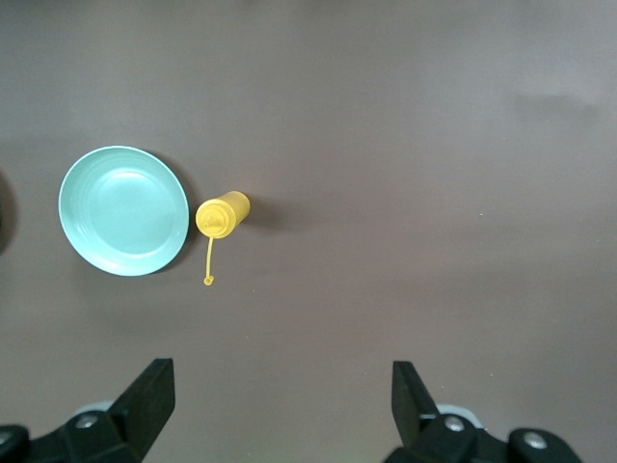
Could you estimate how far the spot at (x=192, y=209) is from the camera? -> 23 inches
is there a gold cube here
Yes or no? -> no
